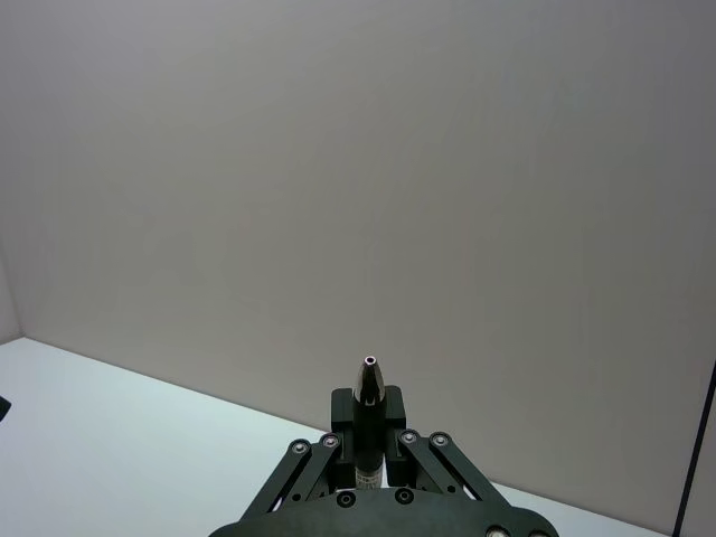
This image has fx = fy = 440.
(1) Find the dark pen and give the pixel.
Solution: 369,386
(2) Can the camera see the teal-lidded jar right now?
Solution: no
